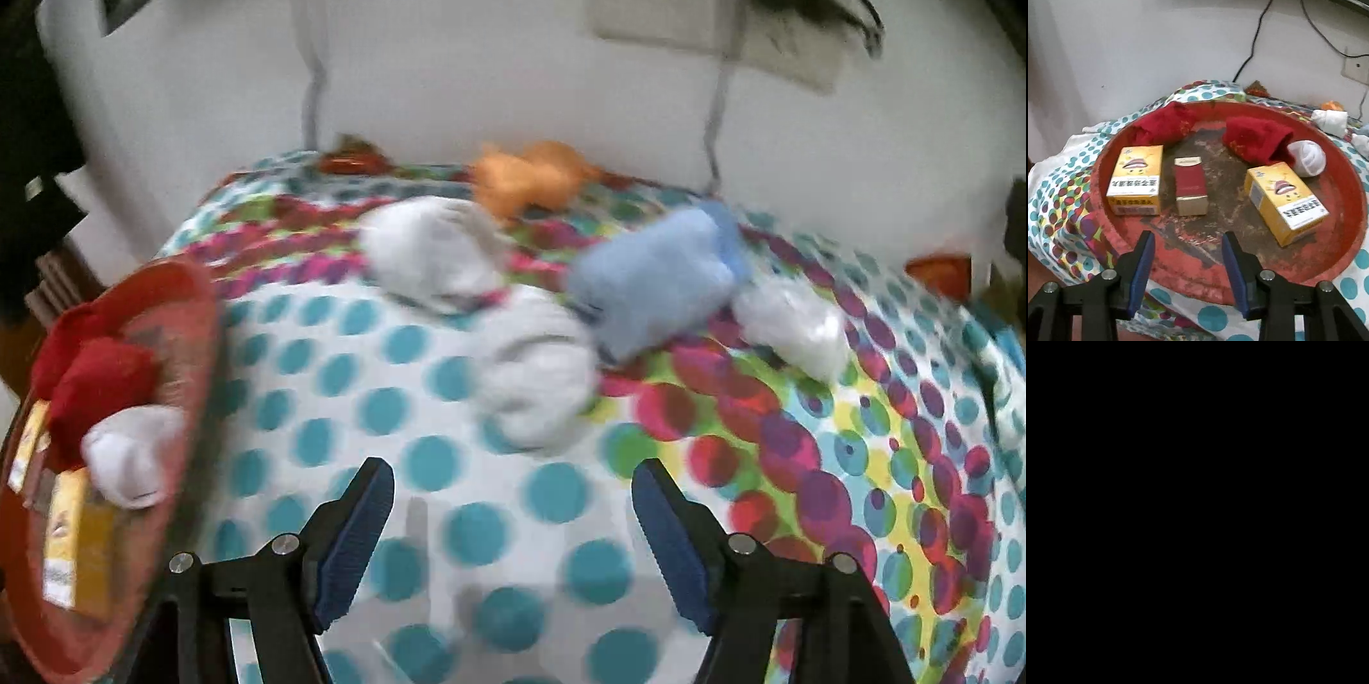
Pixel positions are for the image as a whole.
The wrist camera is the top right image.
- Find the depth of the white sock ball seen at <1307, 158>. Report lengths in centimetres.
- The white sock ball seen at <1307, 158> lies at roughly 21.5 centimetres from the camera.
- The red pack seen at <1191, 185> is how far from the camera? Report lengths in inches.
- The estimated depth of the red pack seen at <1191, 185> from the camera is 7.7 inches.
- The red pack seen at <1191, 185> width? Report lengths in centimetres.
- The red pack seen at <1191, 185> has a width of 2.8 centimetres.
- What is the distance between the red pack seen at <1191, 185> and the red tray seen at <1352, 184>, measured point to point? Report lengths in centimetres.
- The real-world distance between the red pack seen at <1191, 185> and the red tray seen at <1352, 184> is approximately 20.1 centimetres.
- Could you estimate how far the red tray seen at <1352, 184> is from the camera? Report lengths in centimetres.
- Seen from the camera, the red tray seen at <1352, 184> lies at a depth of 19.1 centimetres.
